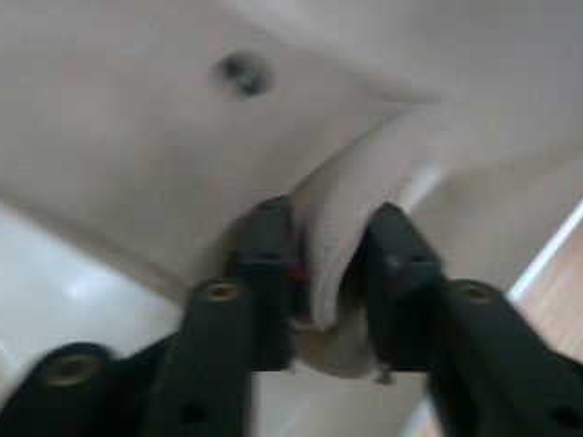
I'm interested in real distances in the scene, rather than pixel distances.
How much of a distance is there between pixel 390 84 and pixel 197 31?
0.08 meters

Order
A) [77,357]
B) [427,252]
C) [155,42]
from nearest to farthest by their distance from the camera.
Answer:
[77,357], [427,252], [155,42]

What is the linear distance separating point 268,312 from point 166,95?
11.1 cm

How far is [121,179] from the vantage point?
0.433 ft

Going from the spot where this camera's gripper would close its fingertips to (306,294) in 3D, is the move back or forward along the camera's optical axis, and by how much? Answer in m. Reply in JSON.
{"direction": "back", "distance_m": 0.020}

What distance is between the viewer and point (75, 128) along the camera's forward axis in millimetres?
139

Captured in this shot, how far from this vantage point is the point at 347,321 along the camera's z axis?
0.10m

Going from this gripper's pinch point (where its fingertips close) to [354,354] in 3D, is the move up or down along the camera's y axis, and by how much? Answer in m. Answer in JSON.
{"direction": "down", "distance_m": 0.026}

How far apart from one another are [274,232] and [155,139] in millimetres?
75

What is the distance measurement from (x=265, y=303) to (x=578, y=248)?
0.19m

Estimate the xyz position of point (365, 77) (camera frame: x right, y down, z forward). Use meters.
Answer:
(0.031, -0.059, 0.165)

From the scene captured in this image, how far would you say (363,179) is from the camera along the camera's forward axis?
0.12 metres

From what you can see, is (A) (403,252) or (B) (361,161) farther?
(B) (361,161)

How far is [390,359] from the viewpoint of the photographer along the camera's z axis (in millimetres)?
81

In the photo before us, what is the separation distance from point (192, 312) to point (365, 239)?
49 millimetres

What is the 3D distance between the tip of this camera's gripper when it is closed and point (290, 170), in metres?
0.04

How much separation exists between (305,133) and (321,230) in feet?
0.20

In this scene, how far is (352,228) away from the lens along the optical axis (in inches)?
3.88

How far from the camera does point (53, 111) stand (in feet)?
0.46

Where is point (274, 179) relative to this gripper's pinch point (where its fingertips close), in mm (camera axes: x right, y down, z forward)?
(-15, -20, 26)

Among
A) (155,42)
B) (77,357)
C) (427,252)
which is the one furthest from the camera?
(155,42)

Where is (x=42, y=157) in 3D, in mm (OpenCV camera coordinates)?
(-84, -21, 132)

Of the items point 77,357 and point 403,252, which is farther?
point 403,252

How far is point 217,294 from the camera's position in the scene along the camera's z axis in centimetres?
7.0

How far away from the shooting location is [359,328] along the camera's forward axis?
96mm

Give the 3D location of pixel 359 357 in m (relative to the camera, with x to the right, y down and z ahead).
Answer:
(0.016, 0.033, 0.094)

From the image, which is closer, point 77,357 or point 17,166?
point 77,357
